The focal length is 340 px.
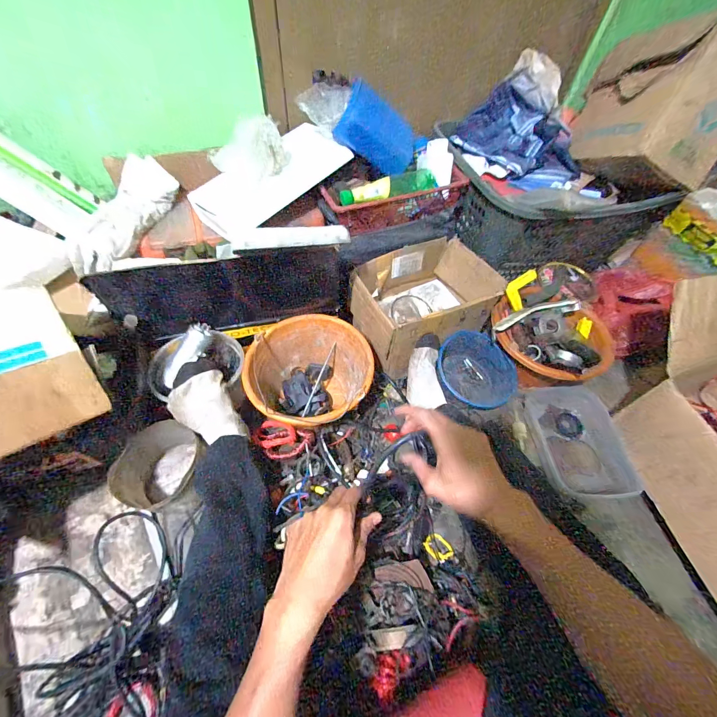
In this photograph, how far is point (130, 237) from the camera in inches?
26.05

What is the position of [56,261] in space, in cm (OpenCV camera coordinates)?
(-56.1, -17.9, 63.3)

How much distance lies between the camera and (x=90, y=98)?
26.53 inches

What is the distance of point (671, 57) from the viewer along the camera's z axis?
66.4 cm

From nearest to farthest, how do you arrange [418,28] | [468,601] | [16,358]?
[16,358] → [468,601] → [418,28]

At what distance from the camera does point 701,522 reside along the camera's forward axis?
602 mm

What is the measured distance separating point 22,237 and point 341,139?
2.134 ft

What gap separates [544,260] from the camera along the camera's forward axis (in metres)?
0.892

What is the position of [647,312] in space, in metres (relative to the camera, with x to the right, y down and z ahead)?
(0.687, -0.110, 0.811)

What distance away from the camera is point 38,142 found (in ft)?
2.240

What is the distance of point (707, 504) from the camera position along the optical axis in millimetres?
593

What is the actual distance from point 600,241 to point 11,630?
1.441 metres

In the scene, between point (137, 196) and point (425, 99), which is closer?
point (137, 196)

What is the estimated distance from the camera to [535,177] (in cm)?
82.7

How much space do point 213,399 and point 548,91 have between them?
1.071m

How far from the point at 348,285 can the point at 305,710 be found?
2.348 feet

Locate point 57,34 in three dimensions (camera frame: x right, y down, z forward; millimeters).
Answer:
(-533, -573, 604)

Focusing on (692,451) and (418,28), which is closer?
(692,451)

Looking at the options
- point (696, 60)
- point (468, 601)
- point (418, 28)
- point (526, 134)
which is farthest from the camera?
point (526, 134)

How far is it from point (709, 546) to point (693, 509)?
0.199ft

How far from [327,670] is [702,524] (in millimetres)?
678

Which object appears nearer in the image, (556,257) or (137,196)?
(137,196)

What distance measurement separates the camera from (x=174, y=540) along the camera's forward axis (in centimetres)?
62.5
